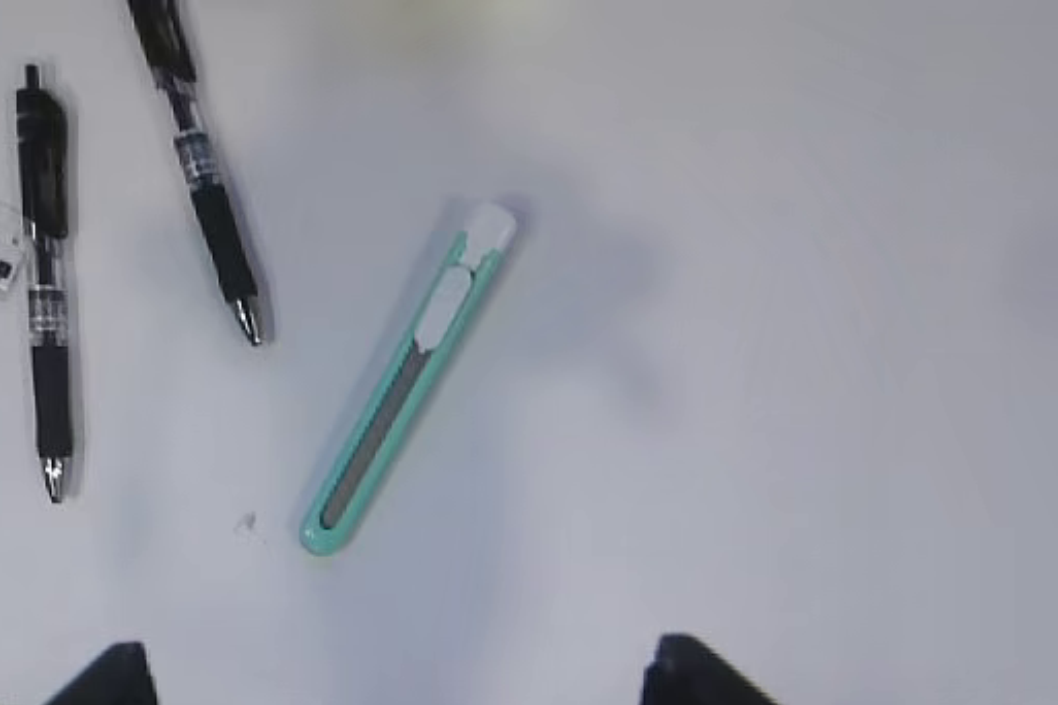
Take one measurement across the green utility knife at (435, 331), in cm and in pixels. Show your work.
True span ≈ 12.8 cm
Endpoints: (315, 554), (502, 207)
Span in pixels = √((502 − 315)² + (554 − 207)²) = 394 px
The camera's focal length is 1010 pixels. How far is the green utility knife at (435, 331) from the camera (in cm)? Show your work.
Distance from the camera = focal length × true span ÷ span in pixels = 1010 × 12.8 ÷ 394 = 32.8 cm
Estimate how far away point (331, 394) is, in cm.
34.2
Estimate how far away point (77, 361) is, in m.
0.355
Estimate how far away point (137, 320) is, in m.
0.351
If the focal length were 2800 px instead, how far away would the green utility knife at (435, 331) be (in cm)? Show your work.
Distance from the camera = focal length × true span ÷ span in pixels = 2800 × 12.8 ÷ 394 = 91.0 cm
